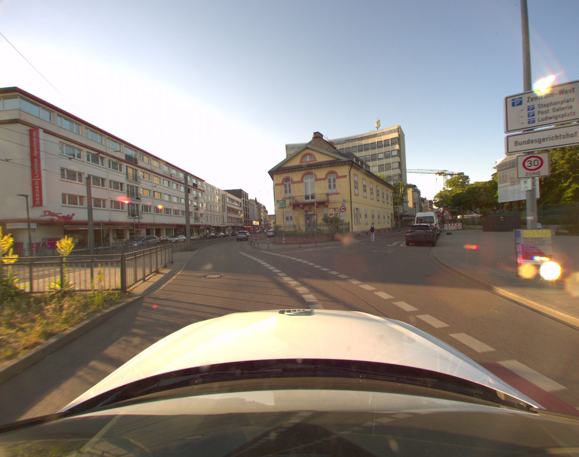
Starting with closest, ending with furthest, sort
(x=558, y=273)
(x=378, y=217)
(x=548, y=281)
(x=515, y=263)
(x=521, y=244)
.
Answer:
(x=548, y=281) → (x=558, y=273) → (x=515, y=263) → (x=521, y=244) → (x=378, y=217)

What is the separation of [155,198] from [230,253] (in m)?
34.1

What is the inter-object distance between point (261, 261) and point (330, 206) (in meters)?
17.5

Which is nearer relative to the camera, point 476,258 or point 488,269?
point 488,269

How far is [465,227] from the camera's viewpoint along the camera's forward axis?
32535mm

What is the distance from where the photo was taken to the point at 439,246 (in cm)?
1310

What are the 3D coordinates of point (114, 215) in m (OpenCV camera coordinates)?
(-25.32, -1.63, 30.62)

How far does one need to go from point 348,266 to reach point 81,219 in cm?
3284

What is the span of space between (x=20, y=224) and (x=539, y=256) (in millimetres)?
35551

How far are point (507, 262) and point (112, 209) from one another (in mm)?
40389

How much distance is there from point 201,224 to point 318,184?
3411 cm

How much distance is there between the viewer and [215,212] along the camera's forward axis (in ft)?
222

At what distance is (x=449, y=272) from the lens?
660 centimetres

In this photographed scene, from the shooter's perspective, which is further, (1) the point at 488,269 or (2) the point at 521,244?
(2) the point at 521,244

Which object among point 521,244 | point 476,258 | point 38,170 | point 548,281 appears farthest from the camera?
point 38,170

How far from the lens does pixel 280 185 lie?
1104 inches

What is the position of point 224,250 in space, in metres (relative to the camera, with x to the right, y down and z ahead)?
(-5.51, 1.80, 17.33)

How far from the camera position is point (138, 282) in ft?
20.2

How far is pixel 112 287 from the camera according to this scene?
5.02m

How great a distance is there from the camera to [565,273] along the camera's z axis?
18.4 ft

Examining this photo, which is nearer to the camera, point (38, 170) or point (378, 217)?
point (38, 170)

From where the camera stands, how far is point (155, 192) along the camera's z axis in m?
40.1

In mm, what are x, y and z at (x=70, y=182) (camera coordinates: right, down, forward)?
(-25672, -5060, 24916)
